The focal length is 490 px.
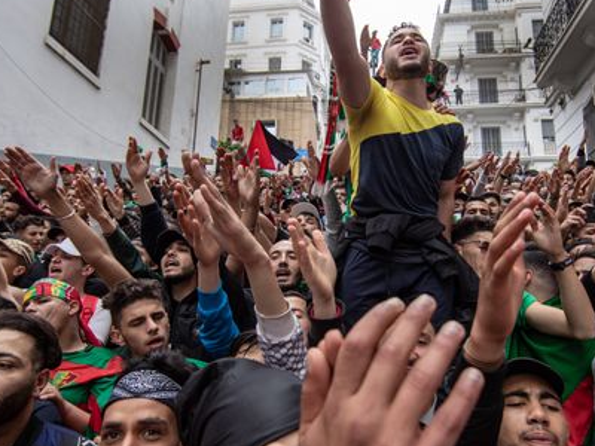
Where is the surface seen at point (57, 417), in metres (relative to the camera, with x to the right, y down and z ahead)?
(-1.23, 1.00, 2.58)

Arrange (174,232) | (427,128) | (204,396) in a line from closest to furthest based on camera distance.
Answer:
(204,396)
(427,128)
(174,232)

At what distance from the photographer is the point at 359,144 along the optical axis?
2.65 metres

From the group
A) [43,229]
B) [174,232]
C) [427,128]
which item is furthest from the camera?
[43,229]

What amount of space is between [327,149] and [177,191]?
152 cm

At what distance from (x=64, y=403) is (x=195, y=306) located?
1204 millimetres

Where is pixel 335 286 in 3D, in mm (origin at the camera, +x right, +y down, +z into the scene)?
(214, 349, 2691)

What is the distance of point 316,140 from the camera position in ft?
101

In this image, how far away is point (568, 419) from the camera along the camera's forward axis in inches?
92.2

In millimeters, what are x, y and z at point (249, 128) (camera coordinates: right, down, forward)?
(-2629, -5257, 27935)

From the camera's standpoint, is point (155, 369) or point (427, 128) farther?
point (427, 128)

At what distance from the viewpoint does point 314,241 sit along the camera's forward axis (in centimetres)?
250

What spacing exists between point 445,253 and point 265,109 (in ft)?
89.4

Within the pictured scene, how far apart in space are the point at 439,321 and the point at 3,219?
229 inches

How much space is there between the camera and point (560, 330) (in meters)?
2.37

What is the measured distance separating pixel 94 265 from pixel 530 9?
33352 mm

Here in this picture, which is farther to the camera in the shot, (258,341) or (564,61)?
(564,61)

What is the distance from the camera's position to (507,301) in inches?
50.4

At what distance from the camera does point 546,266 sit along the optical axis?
2.97m

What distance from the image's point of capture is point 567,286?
2.34 meters

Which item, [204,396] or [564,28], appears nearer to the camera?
[204,396]

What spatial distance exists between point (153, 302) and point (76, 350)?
2.24 feet

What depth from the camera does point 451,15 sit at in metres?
31.4
